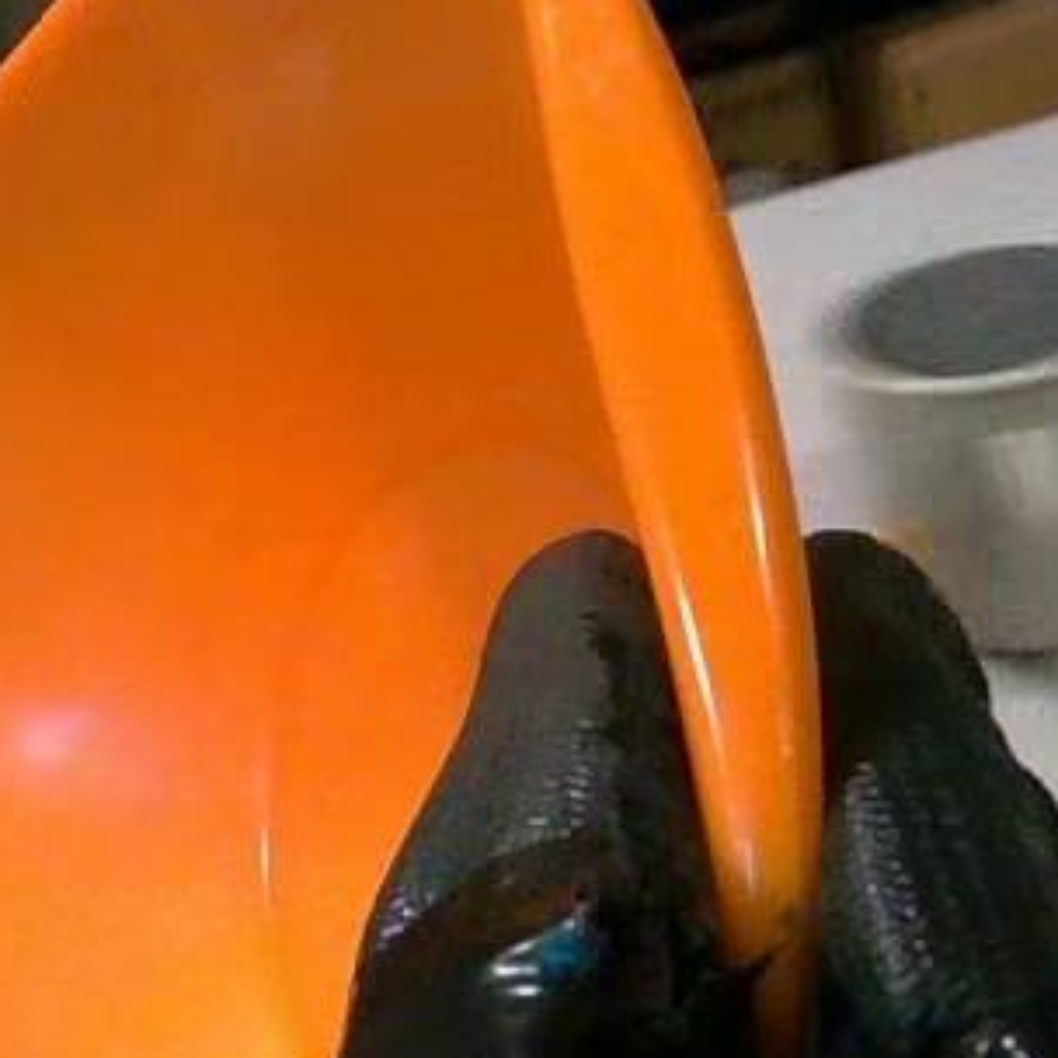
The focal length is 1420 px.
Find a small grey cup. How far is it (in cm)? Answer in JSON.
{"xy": [1000, 443], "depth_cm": 31.9}
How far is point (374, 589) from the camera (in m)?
0.18
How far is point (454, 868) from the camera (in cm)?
6.2
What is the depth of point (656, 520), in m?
0.07
